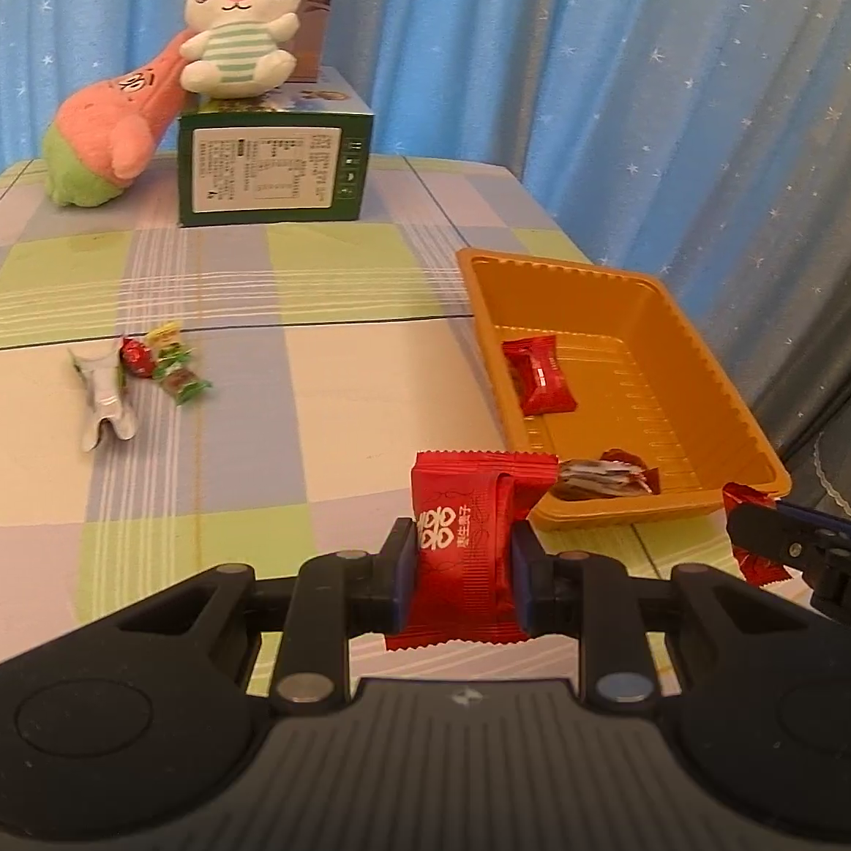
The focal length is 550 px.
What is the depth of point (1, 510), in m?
0.253
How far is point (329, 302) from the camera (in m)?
0.473
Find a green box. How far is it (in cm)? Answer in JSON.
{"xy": [276, 170], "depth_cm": 50.8}
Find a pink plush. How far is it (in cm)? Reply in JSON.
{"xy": [107, 132], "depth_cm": 44.6}
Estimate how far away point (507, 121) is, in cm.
79.1
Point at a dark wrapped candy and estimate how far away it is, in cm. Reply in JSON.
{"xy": [596, 481], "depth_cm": 31.3}
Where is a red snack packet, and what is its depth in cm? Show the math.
Position in the image: (462, 521)
Opposite edges: (457, 640), (488, 451)
Apparent size = √((488 - 457)² + (640 - 451)²) = 192 px
Physical size ≈ 5.1 cm
Distance from the camera = focal length × physical size / apparent size = 550 × 5.1 / 192 = 14.6 cm
